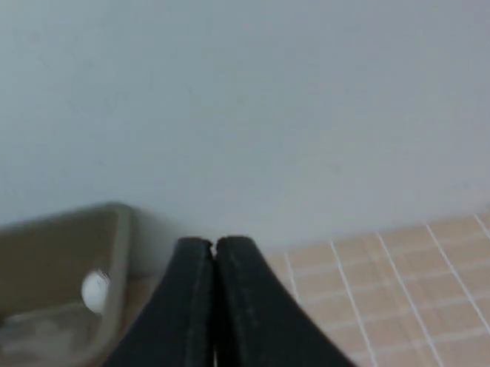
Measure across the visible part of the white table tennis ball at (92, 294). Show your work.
True size ~ 3.8 cm
Endpoints: (89, 309), (99, 270)
Size in the image = sqrt((99 - 89)**2 + (309 - 270)**2) = 40 px
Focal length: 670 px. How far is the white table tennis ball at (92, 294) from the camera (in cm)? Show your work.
Distance = focal length * true size / size in the image = 670 * 3.8 / 40 = 63.6 cm
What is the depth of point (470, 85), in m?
0.609
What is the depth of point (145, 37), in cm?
61.2
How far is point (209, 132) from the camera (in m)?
0.648
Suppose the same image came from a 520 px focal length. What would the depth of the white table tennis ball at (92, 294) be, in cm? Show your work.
Distance = focal length * true size / size in the image = 520 * 3.8 / 40 = 49.4 cm
